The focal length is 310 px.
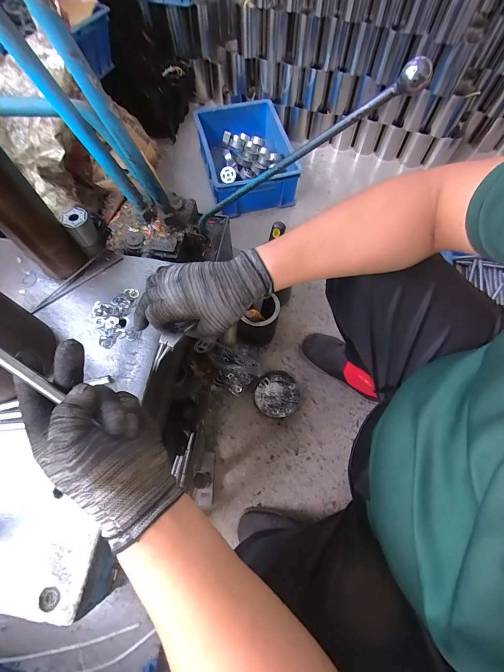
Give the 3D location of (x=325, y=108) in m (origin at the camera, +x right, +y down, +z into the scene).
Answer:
(0.274, -0.846, 1.148)

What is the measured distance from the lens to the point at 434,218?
352 mm

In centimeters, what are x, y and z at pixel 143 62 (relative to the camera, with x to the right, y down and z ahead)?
(-40.4, -101.6, 114.8)

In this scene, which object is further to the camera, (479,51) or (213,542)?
(479,51)

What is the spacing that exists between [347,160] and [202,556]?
136.3cm

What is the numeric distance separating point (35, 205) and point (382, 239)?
0.43 metres

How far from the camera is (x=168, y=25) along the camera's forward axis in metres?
1.21

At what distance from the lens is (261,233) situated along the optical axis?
1.16 meters

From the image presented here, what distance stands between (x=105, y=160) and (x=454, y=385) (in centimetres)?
59.9

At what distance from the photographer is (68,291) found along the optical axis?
18.77 inches

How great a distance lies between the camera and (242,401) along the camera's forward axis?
2.751 feet

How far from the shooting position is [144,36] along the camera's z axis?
3.843ft

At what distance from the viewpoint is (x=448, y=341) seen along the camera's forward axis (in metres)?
0.44

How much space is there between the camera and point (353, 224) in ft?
1.21

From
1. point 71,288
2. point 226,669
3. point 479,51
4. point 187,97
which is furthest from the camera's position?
point 187,97

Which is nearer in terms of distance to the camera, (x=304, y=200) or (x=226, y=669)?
(x=226, y=669)

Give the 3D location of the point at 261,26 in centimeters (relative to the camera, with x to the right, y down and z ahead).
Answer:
(2.9, -100.3, 99.9)

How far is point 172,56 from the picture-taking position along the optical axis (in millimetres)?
1279

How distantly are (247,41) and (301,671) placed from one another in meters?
1.50

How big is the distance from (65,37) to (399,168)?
1220 millimetres

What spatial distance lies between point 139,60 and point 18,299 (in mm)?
1166

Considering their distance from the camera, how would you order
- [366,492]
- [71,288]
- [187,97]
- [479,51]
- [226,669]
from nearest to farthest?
[226,669] < [366,492] < [71,288] < [479,51] < [187,97]

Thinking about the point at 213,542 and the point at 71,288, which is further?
the point at 71,288
